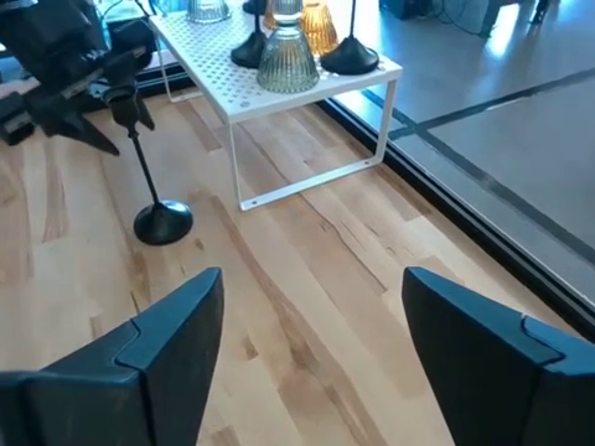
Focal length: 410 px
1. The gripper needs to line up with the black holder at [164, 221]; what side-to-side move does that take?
In the left-right direction, the black holder at [164, 221] is displaced from the claw by 5.8 inches to the left.
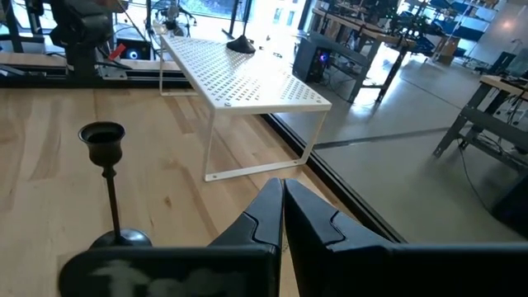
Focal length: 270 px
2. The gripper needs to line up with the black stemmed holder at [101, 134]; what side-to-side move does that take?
In the left-right direction, the black stemmed holder at [101, 134] is displaced from the claw by 5.5 inches to the left.
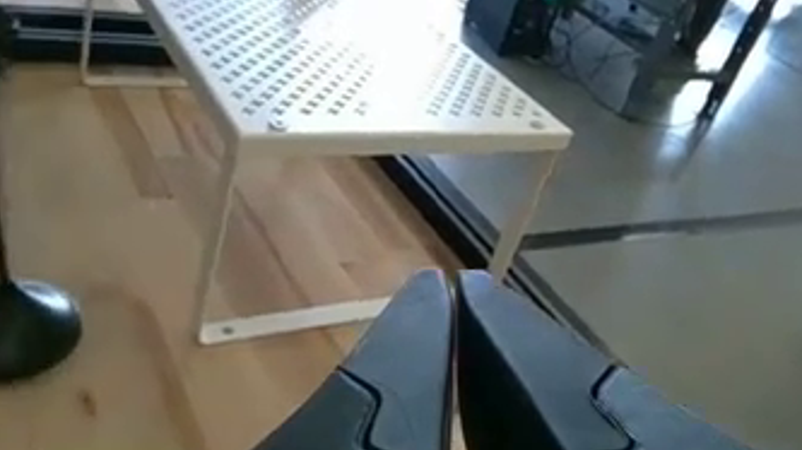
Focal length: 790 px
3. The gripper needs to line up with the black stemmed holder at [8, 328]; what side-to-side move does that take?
In the left-right direction, the black stemmed holder at [8, 328] is displaced from the claw by 7.8 inches to the left.
